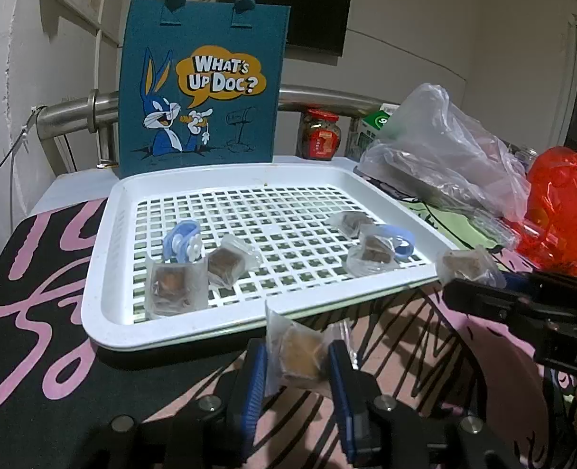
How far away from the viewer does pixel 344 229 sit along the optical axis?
292mm

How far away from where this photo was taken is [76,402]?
0.114 m

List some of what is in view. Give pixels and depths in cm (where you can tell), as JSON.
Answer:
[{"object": "patterned tablecloth", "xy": [40, 332]}, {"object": "white slotted tray", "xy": [187, 332], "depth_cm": 13.6}]

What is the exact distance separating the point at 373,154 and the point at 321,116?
0.136m

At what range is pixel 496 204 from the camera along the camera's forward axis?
386 millimetres

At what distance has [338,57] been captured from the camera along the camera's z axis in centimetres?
153.2

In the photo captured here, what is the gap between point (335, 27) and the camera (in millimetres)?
1344

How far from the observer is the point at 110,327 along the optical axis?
0.128 m

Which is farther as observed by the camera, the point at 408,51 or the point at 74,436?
the point at 408,51

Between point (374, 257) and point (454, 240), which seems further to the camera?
point (454, 240)

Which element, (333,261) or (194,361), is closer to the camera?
(194,361)

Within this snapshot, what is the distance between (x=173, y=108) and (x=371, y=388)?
0.445 metres

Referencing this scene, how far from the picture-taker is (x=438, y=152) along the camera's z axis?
0.429m

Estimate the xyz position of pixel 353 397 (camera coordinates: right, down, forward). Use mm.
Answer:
(19, 48, 75)

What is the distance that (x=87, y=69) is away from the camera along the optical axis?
0.605 meters

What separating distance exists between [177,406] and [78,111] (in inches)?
19.46

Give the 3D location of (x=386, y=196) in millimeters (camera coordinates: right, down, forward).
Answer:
(119, -48, 342)

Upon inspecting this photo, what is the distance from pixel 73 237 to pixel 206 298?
0.197 metres
